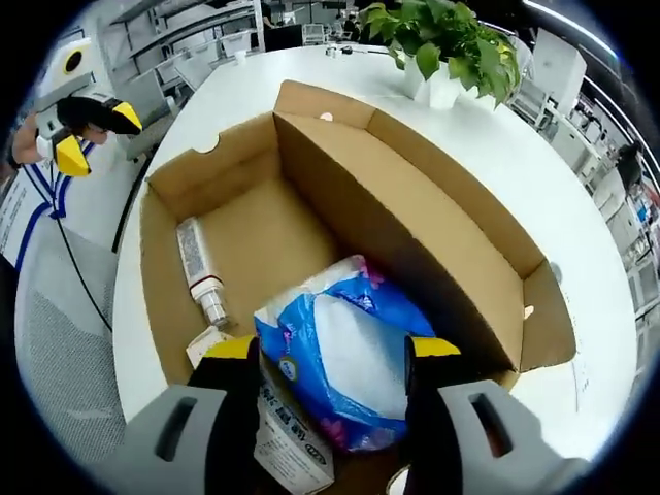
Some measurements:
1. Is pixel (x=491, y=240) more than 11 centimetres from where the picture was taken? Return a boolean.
true
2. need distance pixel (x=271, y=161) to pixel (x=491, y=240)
26.3 centimetres
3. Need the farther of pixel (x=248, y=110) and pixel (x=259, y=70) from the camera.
pixel (x=259, y=70)
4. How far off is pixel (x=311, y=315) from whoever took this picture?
12.5 centimetres
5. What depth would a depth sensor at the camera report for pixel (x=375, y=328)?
12.0 centimetres
